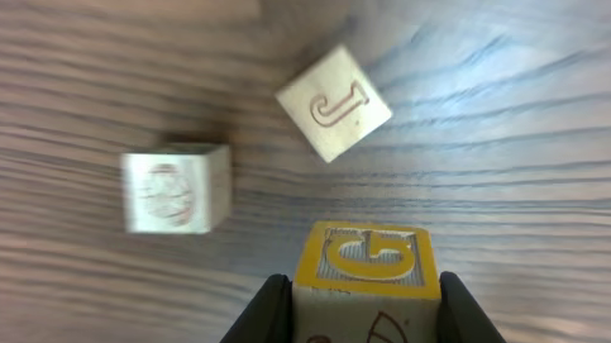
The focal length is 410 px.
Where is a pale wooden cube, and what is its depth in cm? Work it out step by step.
Pixel: (332, 101)
Edges: (308, 70), (360, 139)
Size in the image = √((360 - 308)² + (139 - 70)²) = 86 px
Physical size ≈ 3.0 cm
Depth = focal length × physical size / size in the image = 410 × 3.0 / 86 = 14.3 cm
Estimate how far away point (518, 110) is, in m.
0.17
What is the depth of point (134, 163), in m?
0.15
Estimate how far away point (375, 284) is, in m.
0.08
